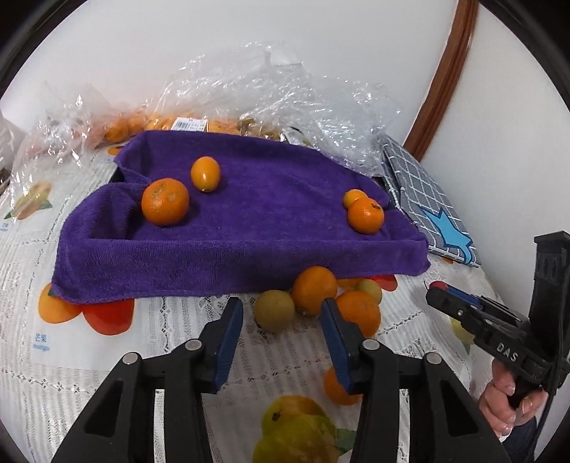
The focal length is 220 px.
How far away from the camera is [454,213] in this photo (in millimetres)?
398

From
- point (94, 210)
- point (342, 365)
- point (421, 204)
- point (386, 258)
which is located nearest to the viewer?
point (342, 365)

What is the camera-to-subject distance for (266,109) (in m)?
0.334

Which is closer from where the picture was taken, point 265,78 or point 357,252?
point 357,252

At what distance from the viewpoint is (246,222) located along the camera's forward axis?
7.82 inches

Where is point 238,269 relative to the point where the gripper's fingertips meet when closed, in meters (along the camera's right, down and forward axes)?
(-0.027, -0.021, 0.007)

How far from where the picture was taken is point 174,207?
153 millimetres

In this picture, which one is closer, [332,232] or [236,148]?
[332,232]

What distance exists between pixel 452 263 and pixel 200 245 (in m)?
0.393

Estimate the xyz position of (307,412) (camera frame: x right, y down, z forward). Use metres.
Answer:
(0.016, 0.098, 0.102)

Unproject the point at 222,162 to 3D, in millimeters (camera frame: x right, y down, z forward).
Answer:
(-78, -110, 265)

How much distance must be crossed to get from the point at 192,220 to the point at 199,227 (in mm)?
10

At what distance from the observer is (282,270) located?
0.494ft

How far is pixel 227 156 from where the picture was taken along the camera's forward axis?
27.2 centimetres

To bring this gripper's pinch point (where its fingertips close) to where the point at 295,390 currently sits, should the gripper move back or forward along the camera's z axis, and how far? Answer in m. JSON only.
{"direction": "back", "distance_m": 0.018}

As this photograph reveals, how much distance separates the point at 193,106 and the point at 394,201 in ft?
1.248

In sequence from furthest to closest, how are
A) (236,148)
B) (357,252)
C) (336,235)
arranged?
1. (236,148)
2. (336,235)
3. (357,252)

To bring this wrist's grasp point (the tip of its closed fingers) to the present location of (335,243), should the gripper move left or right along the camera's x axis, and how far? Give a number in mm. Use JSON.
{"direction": "right", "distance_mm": 41}

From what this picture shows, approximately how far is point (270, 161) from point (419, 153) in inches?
22.55

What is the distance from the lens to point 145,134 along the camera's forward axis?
212 mm

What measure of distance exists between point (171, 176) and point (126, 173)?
6.2 cm

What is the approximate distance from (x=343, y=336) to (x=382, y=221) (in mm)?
181

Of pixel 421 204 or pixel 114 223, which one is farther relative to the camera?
pixel 421 204

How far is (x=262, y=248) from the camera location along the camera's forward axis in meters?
0.137

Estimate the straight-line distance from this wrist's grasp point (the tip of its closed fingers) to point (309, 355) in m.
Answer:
0.042

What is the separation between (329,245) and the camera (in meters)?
0.160

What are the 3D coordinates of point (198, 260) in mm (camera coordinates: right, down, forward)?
(-49, 8, 125)
